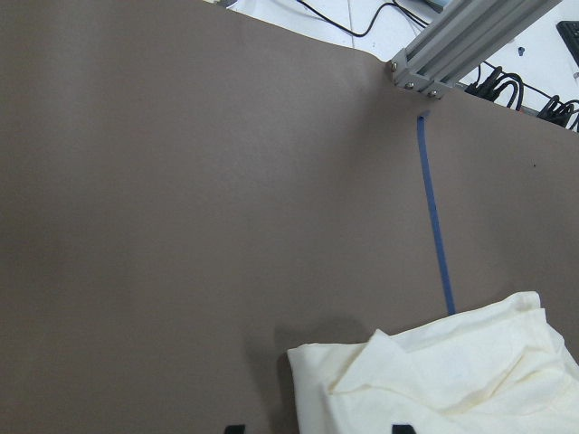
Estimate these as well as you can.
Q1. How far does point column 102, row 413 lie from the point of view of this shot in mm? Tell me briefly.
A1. Roughly 238 millimeters.

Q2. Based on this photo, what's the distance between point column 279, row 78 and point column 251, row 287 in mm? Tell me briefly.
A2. Close to 194 millimeters.

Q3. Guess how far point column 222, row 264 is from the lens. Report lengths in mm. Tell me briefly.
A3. Estimated at 299 millimeters.

